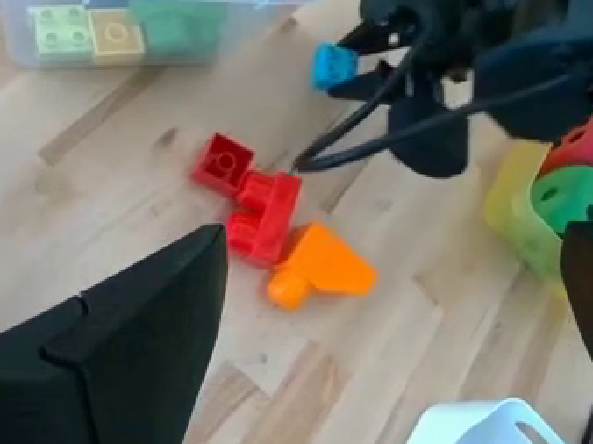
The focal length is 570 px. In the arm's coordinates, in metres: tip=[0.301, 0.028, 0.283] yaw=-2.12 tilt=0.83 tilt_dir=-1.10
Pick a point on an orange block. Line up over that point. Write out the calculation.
Orange block: at (327, 269)
Spot straight below the gripper: (130, 312)
Error right in the image ≈ 0.123 m
Error up in the image ≈ 0.031 m
Image right, in the arm's axes = (cos(yaw), sin(yaw)) = (cos(-2.12), sin(-2.12)) = (-0.522, -0.853)
Image up, in the arm's axes = (-sin(yaw), cos(yaw)) = (0.853, -0.522)
Move = error right * image right + error up * image up = 0.123 * (-0.522, -0.853) + 0.031 * (0.853, -0.522) = (-0.038, -0.121) m
Goal = tip + move = (0.301, 0.028) + (-0.038, -0.121) = (0.263, -0.093) m
Distance to move = sqrt((-0.038)^2 + (-0.121)^2) = 0.127 m
Lined up to begin with (within 0.02 m)? 0.127 >= 0.02, so no
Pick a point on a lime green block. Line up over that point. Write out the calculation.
Lime green block: at (60, 23)
Spot straight below the gripper: (130, 312)
Error right in the image ≈ -0.067 m
Error up in the image ≈ 0.173 m
Image right, in the arm's axes = (cos(yaw), sin(yaw)) = (cos(-2.12), sin(-2.12)) = (-0.522, -0.853)
Image up, in the arm's axes = (-sin(yaw), cos(yaw)) = (0.853, -0.522)
Move = error right * image right + error up * image up = -0.067 * (-0.522, -0.853) + 0.173 * (0.853, -0.522) = (0.183, -0.033) m
Goal = tip + move = (0.301, 0.028) + (0.183, -0.033) = (0.484, -0.005) m
Distance to move = sqrt(0.183^2 + (-0.033)^2) = 0.186 m
Lined up to begin with (within 0.02 m)? 0.186 >= 0.02, so no
